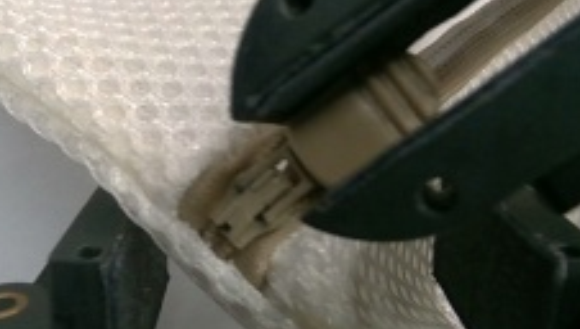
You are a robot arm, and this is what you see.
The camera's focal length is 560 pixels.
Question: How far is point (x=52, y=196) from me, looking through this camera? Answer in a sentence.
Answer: Relative to the camera, point (x=52, y=196) sits at a depth of 113 mm.

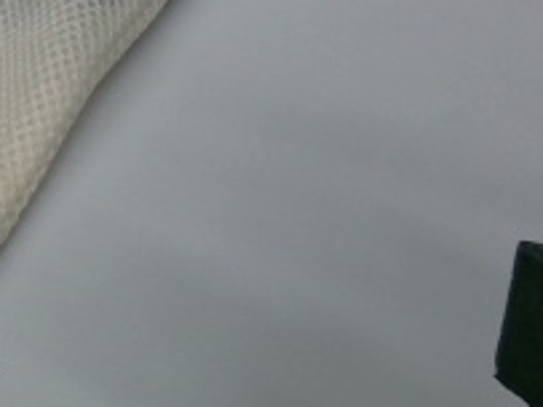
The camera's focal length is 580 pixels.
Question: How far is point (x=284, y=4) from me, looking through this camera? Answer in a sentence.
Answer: Relative to the camera, point (x=284, y=4) sits at a depth of 230 mm.

